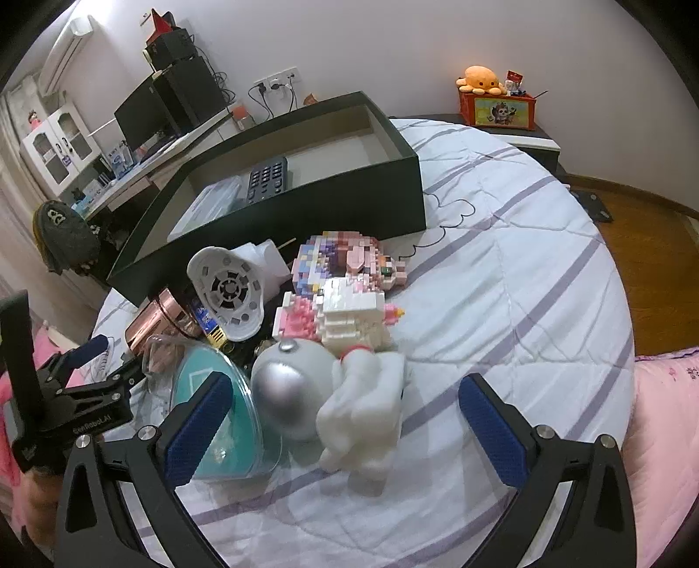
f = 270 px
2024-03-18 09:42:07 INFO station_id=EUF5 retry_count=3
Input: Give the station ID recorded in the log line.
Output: The station ID is EUF5.
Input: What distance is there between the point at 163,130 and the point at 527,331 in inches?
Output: 75.0 in
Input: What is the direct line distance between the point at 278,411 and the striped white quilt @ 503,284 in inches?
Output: 5.2 in
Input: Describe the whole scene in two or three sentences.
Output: A gripper with blue pads reaches over a round surface covered in white quilted cloth with grayish stripes, where a cluster of small objects sits beside an open dark green box holding a remote control. Behind it is a room with a desk, a monitor, a white cabinet and a backpack. An orange plush toy rests on a small decorated box against the far wall.
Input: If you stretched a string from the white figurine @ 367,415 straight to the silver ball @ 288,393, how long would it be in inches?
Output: 1.4 in
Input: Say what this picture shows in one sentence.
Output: A gripper is held over a pile of small household items and toys next to an open box on a cloth-covered round table.
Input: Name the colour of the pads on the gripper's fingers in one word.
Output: Blue
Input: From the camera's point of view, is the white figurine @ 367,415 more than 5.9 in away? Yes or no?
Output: no
